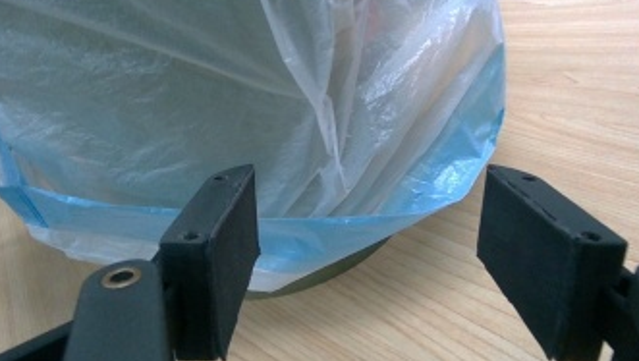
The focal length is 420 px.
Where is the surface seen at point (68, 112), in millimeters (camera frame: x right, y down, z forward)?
(-91, -25, 154)

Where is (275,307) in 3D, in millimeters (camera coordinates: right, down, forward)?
(-21, 61, 204)

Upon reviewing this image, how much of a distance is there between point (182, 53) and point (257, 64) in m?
0.025

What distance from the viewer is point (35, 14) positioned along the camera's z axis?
137 mm

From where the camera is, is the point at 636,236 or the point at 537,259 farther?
the point at 636,236

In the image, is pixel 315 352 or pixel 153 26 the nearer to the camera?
pixel 153 26

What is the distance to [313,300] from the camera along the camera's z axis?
0.201 metres

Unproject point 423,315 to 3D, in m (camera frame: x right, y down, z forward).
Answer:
(0.043, 0.056, 0.174)

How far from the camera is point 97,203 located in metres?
0.166

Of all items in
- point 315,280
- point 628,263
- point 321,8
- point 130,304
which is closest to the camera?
point 130,304

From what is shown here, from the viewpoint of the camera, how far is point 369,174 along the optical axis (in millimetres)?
168

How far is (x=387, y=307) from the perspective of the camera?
183 millimetres

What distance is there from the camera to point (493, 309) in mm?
166

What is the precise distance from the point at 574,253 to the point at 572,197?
0.508ft

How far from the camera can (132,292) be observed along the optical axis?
0.212ft

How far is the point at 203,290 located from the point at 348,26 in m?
0.101

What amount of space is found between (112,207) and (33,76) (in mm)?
53

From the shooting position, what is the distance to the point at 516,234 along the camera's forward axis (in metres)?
0.085

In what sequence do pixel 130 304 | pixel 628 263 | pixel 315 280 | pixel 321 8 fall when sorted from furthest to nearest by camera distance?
pixel 315 280 > pixel 628 263 > pixel 321 8 > pixel 130 304

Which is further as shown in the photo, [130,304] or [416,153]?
[416,153]

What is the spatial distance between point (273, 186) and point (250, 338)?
3.01 inches

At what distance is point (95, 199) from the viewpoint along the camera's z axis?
0.554 feet

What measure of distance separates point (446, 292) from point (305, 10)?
127mm
